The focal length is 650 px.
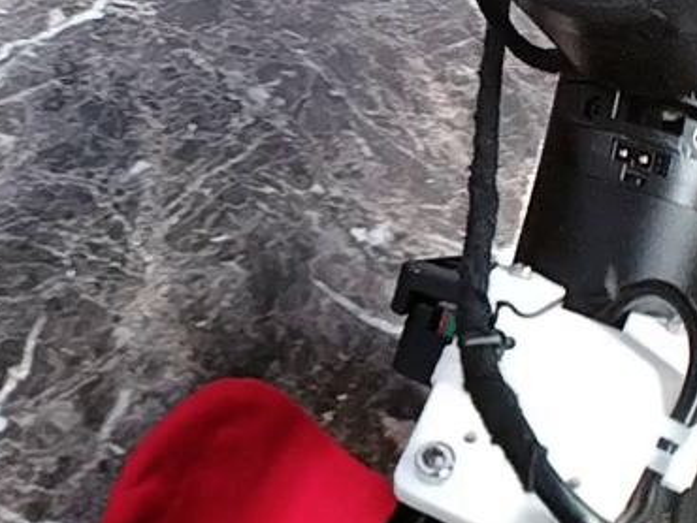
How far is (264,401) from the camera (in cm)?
19.6

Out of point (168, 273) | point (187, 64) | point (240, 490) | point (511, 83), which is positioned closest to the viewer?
point (240, 490)

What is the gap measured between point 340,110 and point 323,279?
0.091 meters

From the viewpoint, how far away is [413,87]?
12.63 inches

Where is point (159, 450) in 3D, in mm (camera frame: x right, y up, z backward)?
(-54, -55, -176)

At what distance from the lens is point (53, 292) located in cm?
19.0

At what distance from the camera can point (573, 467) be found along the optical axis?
0.330 ft

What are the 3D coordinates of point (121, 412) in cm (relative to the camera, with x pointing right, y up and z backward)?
(-6.7, -4.5, -18.1)

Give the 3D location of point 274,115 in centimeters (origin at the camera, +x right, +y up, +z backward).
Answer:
(-3.1, 6.2, -26.9)

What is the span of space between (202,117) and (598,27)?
18.9cm

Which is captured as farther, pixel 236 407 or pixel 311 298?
pixel 311 298

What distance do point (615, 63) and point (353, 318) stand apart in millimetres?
143

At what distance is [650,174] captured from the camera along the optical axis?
0.135 m

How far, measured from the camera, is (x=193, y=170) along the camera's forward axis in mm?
237

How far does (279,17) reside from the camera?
1.006 feet

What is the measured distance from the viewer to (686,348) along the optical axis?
5.04 inches

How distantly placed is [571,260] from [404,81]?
0.645 ft

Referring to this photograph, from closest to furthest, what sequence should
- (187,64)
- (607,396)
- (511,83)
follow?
(607,396), (187,64), (511,83)

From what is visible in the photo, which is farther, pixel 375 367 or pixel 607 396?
pixel 375 367

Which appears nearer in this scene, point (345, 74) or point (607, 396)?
point (607, 396)

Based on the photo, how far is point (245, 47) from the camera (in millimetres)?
285

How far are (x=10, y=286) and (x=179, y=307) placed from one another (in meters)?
0.056

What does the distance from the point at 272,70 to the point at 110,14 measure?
78 mm
